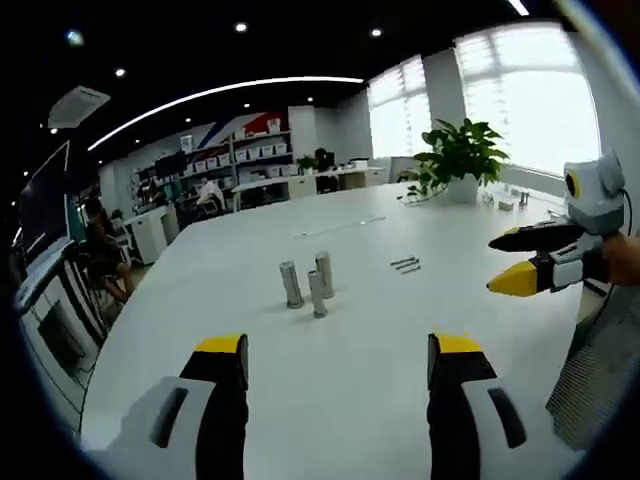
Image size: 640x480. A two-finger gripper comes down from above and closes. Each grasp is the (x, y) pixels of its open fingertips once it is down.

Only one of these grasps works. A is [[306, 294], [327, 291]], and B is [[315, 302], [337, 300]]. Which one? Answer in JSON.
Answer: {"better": "A", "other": "slips"}

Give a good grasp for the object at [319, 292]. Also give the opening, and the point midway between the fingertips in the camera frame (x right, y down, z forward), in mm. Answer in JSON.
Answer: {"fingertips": [[303, 296], [331, 292]], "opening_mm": 35, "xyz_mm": [-20, 62, 255]}

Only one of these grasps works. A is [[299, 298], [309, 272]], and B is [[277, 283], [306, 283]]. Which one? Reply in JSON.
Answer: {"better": "B", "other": "slips"}

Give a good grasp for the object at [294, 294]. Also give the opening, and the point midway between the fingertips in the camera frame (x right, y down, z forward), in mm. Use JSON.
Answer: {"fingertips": [[276, 285], [305, 284]], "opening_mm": 40, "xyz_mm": [-57, 55, 277]}

